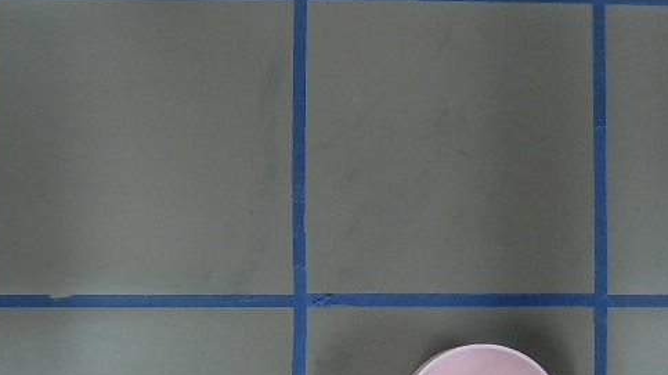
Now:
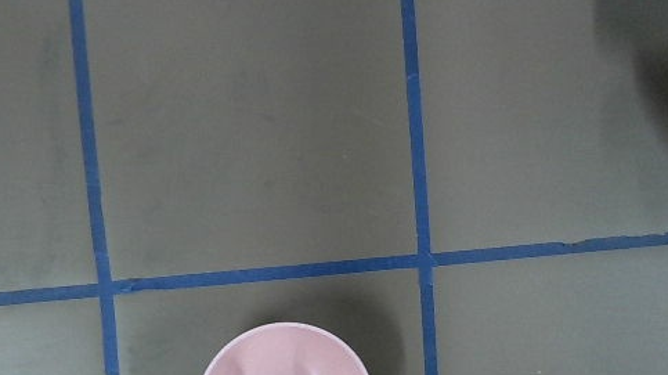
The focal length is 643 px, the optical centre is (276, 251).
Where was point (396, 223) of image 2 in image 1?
[576, 262]
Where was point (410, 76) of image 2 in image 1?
[598, 127]
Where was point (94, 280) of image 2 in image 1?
[291, 291]
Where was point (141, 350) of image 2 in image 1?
[327, 362]
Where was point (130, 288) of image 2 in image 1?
[324, 302]
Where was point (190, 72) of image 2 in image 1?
[397, 106]
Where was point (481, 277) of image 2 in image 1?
[654, 320]
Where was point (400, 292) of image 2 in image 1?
[576, 329]
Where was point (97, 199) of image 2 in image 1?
[301, 216]
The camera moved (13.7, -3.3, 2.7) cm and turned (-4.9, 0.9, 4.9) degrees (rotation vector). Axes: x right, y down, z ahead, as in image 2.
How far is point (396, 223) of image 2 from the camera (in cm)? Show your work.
Match in image 1: (576, 262)
Lens distortion: small
Without the rotation = (576, 262) rotated by (4.9, -0.9, -4.9) degrees = (562, 182)
Parallax in x = 562 − 396 = 166 px
Pixels from centre = 562 − 276 = 286 px
Depth = (focal length × move right − pixels from centre × move ahead) / parallax = (643 × 13.7 − 286 × 2.7) / 166 = (8809.1 − 772.2) / 166 = 8036.9 / 166 = 48.4 cm
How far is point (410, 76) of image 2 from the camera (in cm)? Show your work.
Match in image 1: (598, 127)
Lens distortion: small
Without the rotation = (598, 127) rotated by (4.9, -0.9, -4.9) degrees = (578, 43)
Parallax in x = 578 − 410 = 168 px
Pixels from centre = 578 − 276 = 302 px
Depth = (focal length × move right − pixels from centre × move ahead) / parallax = (643 × 13.7 − 302 × 2.7) / 168 = (8809.1 − 815.4) / 168 = 7993.7 / 168 = 47.6 cm
